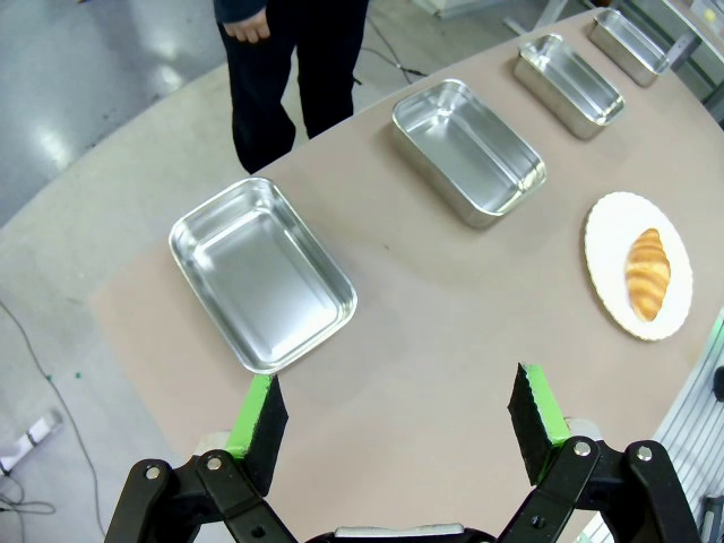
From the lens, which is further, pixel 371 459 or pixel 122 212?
pixel 122 212

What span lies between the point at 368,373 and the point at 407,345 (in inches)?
2.06

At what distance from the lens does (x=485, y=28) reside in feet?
6.090

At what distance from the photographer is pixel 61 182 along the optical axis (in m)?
1.381

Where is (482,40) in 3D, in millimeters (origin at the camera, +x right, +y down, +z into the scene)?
(624, -1227, 1816)

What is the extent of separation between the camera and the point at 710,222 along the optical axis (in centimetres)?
55.4

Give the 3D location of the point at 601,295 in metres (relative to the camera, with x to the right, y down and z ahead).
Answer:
(0.305, 0.023, 0.463)

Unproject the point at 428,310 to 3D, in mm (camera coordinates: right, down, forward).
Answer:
(73, 36, 446)

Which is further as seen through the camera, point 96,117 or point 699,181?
point 96,117

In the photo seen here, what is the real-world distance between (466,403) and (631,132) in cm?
56.0

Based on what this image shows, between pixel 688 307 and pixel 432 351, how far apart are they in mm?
417

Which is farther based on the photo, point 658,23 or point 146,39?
point 658,23

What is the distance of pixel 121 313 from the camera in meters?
0.404

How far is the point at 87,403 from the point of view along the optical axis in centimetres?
111.8

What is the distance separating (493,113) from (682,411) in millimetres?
619

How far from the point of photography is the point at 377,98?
1.629 m

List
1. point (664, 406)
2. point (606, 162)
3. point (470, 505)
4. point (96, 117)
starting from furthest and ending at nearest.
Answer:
point (96, 117), point (606, 162), point (664, 406), point (470, 505)

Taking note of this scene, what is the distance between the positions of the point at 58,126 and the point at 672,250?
2.228 meters

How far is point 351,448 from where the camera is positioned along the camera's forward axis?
1.283 ft

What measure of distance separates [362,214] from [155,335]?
0.887ft

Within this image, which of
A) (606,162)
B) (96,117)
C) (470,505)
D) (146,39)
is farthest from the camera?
(146,39)

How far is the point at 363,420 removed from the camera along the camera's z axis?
402 mm

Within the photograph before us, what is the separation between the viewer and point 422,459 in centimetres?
39.5
